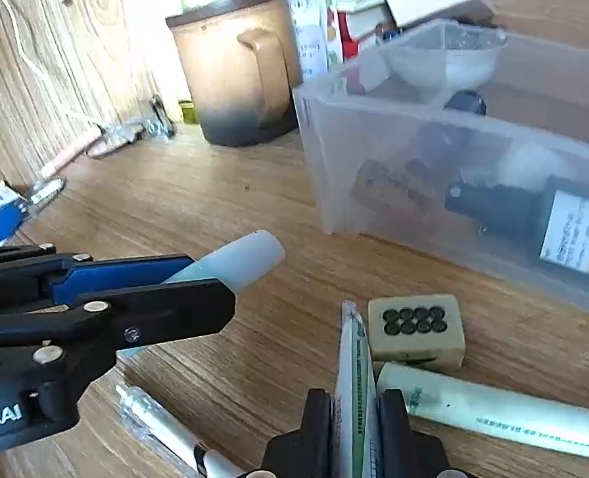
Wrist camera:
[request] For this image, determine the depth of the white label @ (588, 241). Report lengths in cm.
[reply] 11.8 cm
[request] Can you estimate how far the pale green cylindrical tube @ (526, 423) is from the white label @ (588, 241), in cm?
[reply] 7.0 cm
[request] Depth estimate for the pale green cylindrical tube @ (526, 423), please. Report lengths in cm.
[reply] 10.0 cm
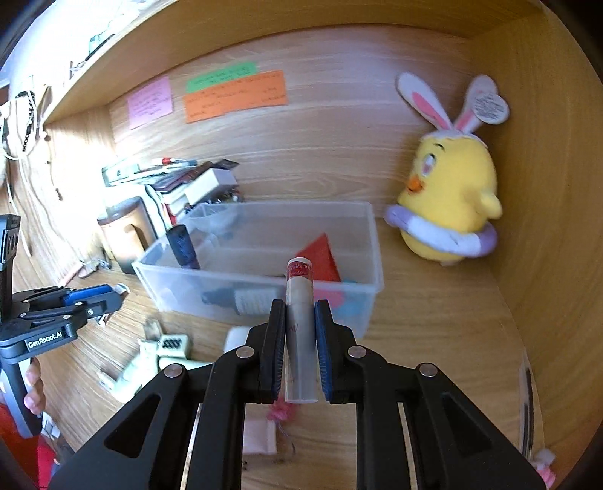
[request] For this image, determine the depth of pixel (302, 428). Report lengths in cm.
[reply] 14.1 cm
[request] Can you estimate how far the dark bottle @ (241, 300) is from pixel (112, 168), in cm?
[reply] 46.4 cm
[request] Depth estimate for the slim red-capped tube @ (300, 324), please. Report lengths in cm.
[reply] 11.1 cm
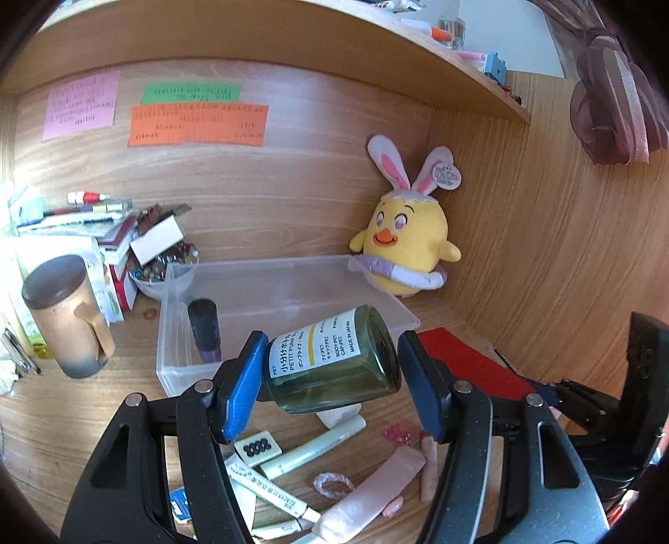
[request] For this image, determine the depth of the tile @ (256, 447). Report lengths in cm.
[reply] 16.8 cm
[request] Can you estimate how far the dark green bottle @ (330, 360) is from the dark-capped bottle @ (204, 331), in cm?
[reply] 14.5 cm
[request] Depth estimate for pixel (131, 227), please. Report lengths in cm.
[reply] 26.2 cm
